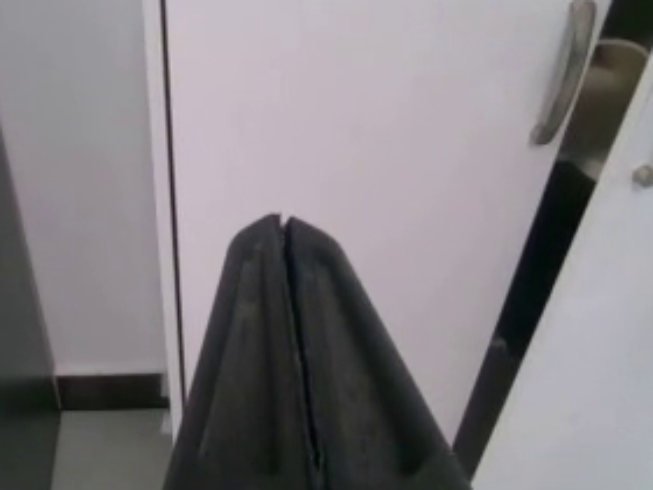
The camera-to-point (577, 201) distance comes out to 558mm.
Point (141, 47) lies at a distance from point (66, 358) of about 463mm.
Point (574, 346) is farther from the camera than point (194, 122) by 197mm.
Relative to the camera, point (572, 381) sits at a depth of 693mm.
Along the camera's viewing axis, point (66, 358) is 987mm out.
